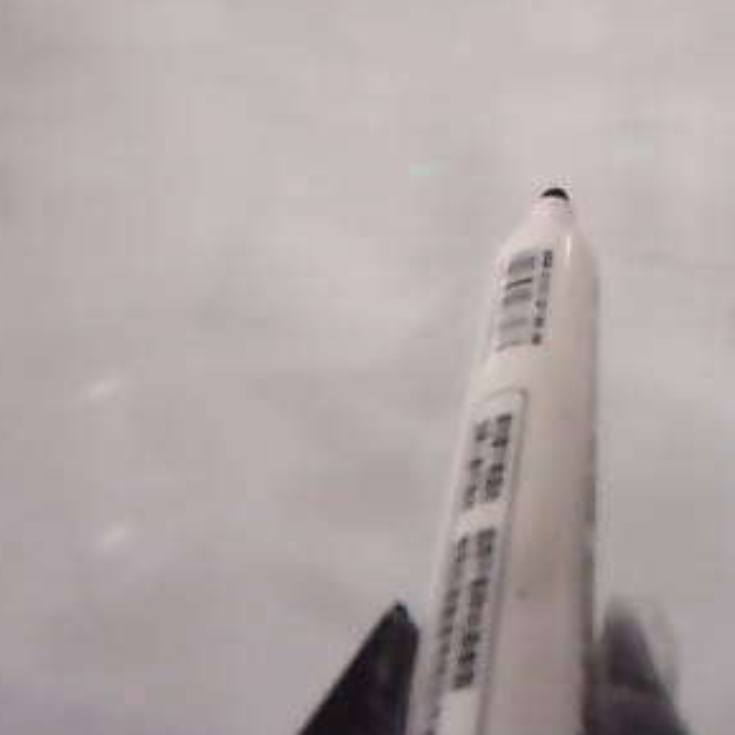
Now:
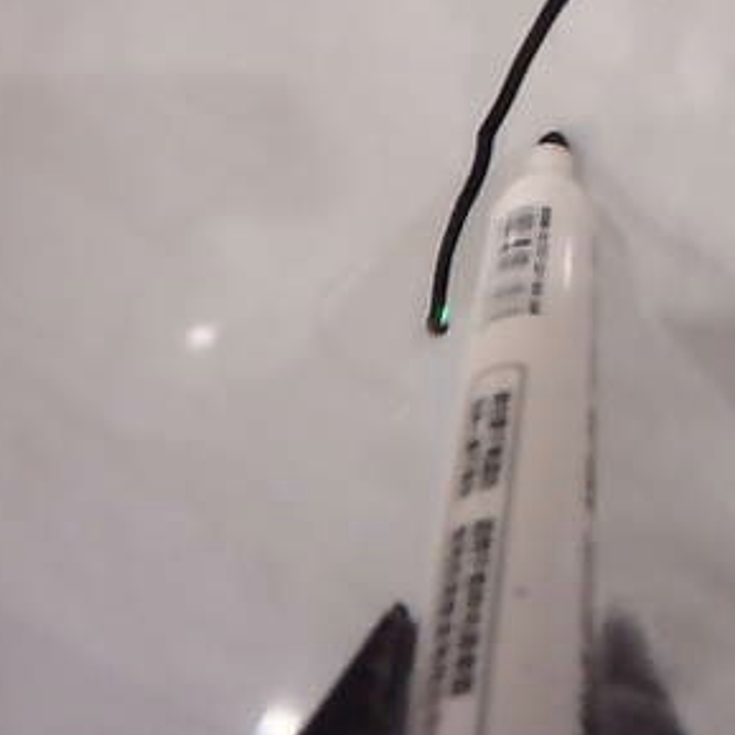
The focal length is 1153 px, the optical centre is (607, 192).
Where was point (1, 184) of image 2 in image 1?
[51, 392]
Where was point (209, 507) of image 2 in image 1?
[193, 549]
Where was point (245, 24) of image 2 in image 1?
[145, 274]
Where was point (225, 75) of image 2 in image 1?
[142, 303]
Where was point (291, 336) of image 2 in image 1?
[207, 435]
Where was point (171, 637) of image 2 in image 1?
[194, 640]
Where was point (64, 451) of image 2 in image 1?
[114, 540]
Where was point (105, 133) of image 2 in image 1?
[95, 349]
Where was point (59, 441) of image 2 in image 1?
[111, 535]
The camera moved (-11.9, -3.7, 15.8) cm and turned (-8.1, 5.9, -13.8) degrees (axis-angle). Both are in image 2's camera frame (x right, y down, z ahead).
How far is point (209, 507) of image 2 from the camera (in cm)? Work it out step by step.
Same point in image 1: (193, 549)
Lens distortion: small
With the camera's turn undone = (193, 549) rotated by (8.1, -5.9, 13.8) degrees = (11, 266)
Parallax in y = 266 - 507 = -241 px
Pixels from centre = 266 - 192 = 74 px
Depth = (focal length × move down - pixels from centre × move ahead) / parallax = (1153 × (-3.7) - 74 × 15.8) / (-241) = (-4266.1 - 1169.2) / (-241) = -5435.3 / (-241) = 22.6 cm
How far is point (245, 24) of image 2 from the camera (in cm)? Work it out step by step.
Same point in image 1: (145, 274)
Lens distortion: small
With the camera's turn undone = (145, 274) rotated by (8.1, -5.9, 13.8) degrees = (11, -22)
Parallax in x = 11 - 245 = -234 px
Pixels from centre = 11 - 607 = -596 px
Depth = (focal length × move right - pixels from centre × move ahead) / parallax = (1153 × (-11.9) - (-596) × 15.8) / (-234) = (-13720.7 - (-9416.8)) / (-234) = -4303.9 / (-234) = 18.4 cm
